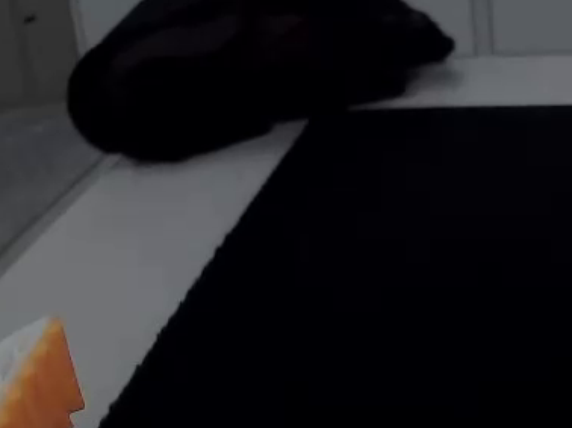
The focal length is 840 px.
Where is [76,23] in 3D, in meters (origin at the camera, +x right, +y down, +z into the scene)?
(-1.069, -0.934, 3.908)

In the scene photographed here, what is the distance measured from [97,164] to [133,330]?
9.087 feet

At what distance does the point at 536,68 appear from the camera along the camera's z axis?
101.6 cm

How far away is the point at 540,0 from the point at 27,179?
7.420 ft

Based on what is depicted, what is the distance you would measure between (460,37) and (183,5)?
269.6 cm

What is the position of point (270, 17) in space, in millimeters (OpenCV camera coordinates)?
(-20, -210, 876)

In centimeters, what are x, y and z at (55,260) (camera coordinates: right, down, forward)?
(-20.8, 4.1, 70.9)

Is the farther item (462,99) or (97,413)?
(462,99)

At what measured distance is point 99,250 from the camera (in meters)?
0.713

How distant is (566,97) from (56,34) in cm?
349.0

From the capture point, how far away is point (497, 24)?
3400mm

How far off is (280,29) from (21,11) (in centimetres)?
347.4

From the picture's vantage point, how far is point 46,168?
3333 mm

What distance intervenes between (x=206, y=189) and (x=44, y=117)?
349.1 cm

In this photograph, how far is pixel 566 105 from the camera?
2.742ft

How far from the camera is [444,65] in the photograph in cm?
107.9

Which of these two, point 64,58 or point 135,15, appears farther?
point 64,58

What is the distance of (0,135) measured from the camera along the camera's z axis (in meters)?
3.902

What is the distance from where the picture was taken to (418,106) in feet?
3.063

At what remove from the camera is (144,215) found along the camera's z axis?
0.769m

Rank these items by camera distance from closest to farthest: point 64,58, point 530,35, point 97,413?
point 97,413 < point 530,35 < point 64,58

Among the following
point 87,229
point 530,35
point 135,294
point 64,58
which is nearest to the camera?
point 135,294

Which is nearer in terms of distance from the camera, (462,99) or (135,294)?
(135,294)
